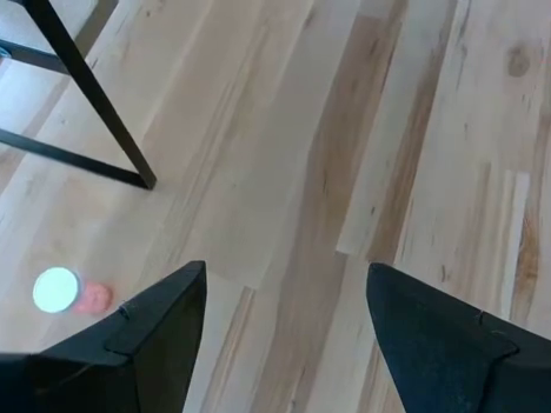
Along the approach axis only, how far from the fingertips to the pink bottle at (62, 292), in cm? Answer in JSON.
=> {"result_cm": 14.9}
